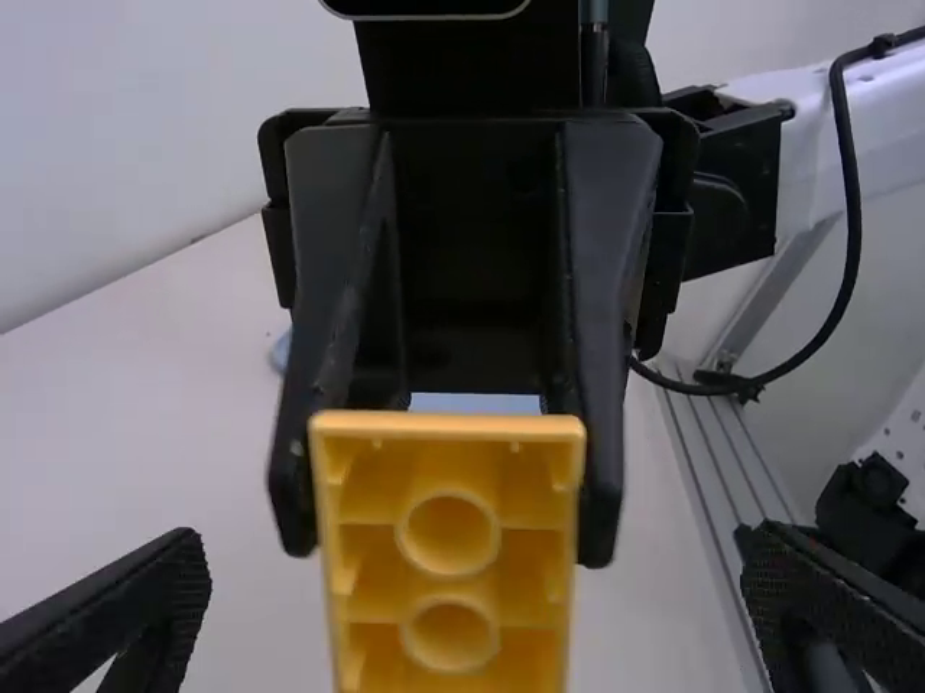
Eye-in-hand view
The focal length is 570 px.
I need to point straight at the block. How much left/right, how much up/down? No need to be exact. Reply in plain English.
3 millimeters to the left and 23 millimeters up in the gripper frame.

